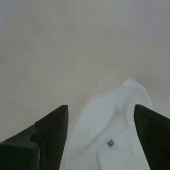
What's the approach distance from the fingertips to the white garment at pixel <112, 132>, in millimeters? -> 87 millimeters from the fingertips.
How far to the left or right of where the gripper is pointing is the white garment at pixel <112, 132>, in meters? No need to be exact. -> My estimate is 0.03 meters to the right.
